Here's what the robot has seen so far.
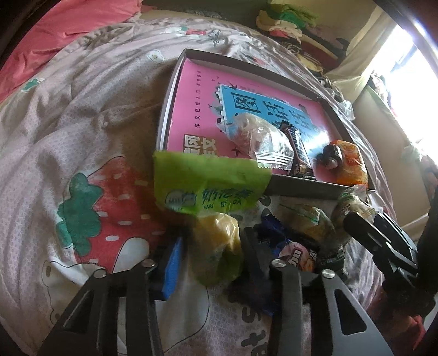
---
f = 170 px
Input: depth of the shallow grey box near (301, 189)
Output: Roughly 13.9 centimetres.
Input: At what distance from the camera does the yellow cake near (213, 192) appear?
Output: 9.9 centimetres or so.
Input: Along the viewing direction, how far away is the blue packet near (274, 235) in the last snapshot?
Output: Depth: 11.8 centimetres.
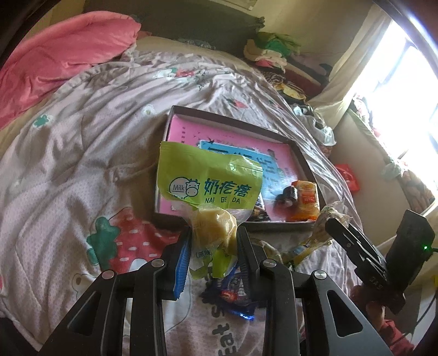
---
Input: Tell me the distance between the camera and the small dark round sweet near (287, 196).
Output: About 26.4 centimetres.
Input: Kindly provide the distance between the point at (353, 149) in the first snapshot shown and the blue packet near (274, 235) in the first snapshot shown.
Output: Approximately 20.3 centimetres.
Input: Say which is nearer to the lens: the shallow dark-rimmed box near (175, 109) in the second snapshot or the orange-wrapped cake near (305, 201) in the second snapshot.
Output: Closer: the orange-wrapped cake
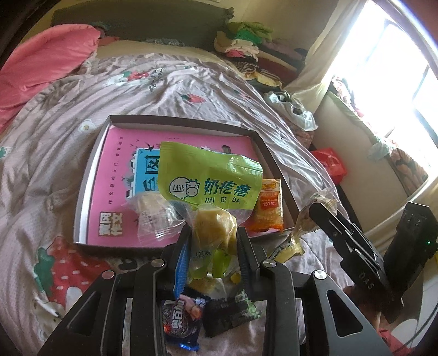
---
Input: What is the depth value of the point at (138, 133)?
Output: 26.7 centimetres from the camera.
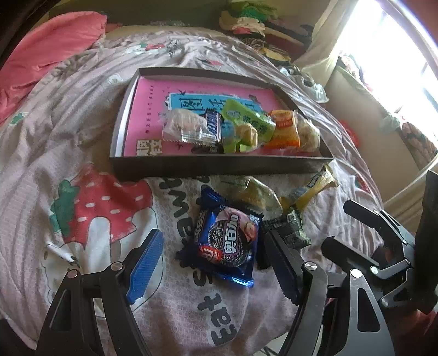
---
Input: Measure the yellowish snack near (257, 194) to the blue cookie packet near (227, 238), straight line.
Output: It's about 4.8 centimetres.
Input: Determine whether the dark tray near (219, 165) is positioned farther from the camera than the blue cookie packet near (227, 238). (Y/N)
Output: Y
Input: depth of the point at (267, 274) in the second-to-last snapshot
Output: Its depth is about 7.2 centimetres.
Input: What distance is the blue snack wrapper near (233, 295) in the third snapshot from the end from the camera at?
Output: That's 15.6 centimetres.
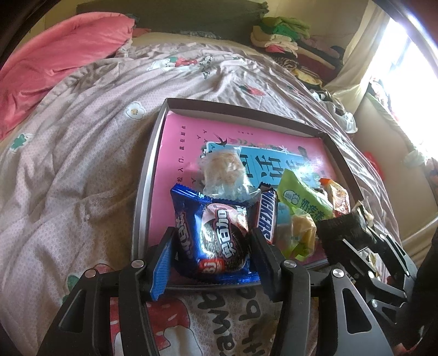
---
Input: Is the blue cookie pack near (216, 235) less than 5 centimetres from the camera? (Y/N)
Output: N
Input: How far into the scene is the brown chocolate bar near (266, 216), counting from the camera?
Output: 14.9 centimetres from the camera.
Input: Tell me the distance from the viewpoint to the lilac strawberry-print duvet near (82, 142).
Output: It's roughly 15.2 centimetres from the lens.
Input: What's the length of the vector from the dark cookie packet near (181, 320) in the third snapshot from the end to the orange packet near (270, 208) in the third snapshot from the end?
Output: 17.6 centimetres
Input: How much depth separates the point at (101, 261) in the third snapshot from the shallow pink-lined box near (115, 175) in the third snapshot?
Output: Just about 7.1 centimetres.
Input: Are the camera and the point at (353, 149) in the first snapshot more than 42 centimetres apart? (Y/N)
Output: N
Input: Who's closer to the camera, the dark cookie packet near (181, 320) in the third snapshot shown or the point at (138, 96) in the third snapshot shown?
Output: Looks like the dark cookie packet near (181, 320) in the third snapshot shown.
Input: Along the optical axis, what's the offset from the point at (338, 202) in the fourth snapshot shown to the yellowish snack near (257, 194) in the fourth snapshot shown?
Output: Depth difference is -6.0 centimetres.
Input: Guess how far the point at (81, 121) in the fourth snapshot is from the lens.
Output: The camera is 16.5 centimetres from the point at (81, 121) in the fourth snapshot.
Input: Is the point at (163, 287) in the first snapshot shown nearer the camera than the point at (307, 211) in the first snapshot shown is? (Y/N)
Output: Y
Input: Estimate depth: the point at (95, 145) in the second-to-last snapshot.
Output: I'd estimate 15.5 centimetres.
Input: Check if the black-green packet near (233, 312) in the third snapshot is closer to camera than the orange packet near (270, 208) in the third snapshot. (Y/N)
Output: Y
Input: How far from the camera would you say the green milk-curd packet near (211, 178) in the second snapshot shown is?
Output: 10.7 centimetres or so.
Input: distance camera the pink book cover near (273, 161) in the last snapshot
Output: Roughly 22.1 centimetres.
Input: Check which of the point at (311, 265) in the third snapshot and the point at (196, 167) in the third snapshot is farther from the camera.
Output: My answer is the point at (311, 265) in the third snapshot.
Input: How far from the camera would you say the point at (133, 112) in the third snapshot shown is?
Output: Roughly 30.9 centimetres from the viewpoint.
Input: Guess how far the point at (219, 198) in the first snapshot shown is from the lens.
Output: 10.4 centimetres or so.
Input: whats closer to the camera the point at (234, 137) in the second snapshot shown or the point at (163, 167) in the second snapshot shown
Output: Going with the point at (163, 167) in the second snapshot shown.
